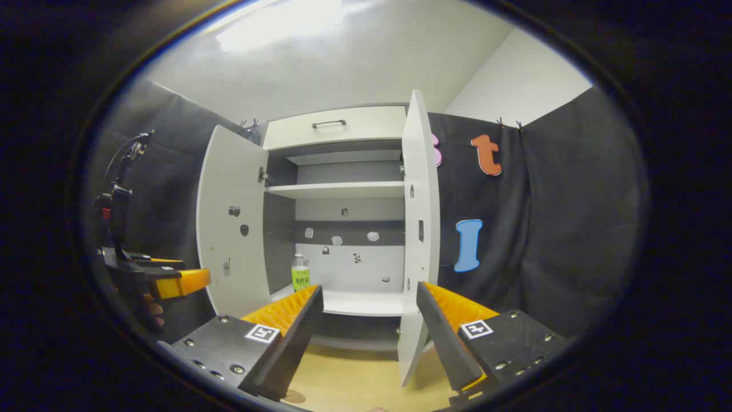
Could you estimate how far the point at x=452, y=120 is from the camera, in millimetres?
868 mm
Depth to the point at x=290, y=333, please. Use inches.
2.8 in
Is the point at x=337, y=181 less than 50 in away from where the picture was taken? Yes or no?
yes
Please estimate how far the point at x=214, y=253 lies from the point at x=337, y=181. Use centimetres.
58.5 cm
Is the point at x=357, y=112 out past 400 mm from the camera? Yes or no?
yes
